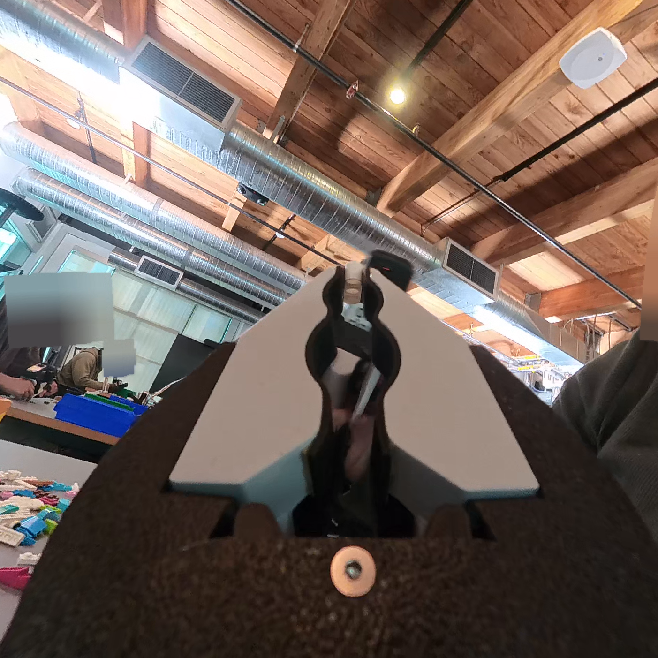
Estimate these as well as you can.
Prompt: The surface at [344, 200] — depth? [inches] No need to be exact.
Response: 120

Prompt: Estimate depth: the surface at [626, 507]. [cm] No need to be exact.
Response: 6

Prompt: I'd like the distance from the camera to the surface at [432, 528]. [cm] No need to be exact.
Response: 6

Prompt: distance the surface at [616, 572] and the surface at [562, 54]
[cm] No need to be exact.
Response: 276

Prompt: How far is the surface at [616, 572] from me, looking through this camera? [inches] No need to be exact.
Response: 2

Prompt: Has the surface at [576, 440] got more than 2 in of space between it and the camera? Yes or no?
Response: Yes.

